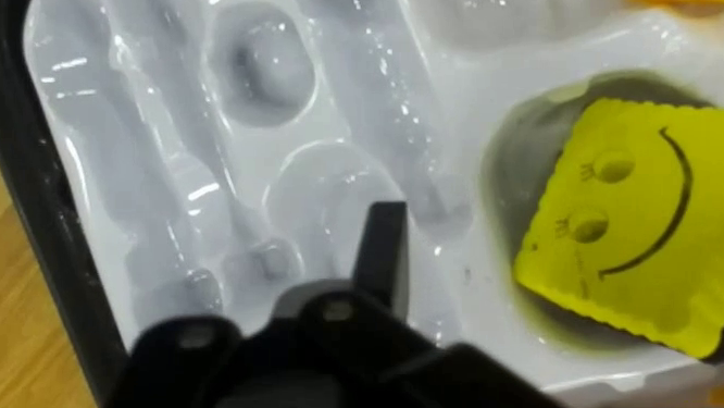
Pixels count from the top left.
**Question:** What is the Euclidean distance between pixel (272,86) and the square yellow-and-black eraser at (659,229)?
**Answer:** 3.8 inches

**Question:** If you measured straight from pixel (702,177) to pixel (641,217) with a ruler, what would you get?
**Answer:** 0.6 inches

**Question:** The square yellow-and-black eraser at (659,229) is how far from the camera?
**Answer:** 6.4 inches

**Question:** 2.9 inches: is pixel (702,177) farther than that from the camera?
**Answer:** Yes

